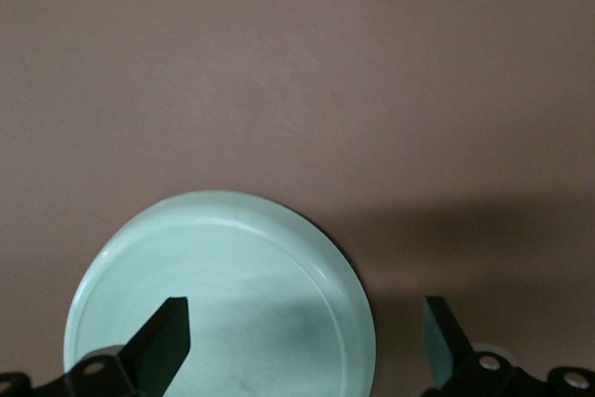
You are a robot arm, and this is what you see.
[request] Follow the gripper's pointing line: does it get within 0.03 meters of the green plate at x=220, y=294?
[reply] No.
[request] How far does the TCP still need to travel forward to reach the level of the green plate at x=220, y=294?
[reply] Looks like 2.1 inches.
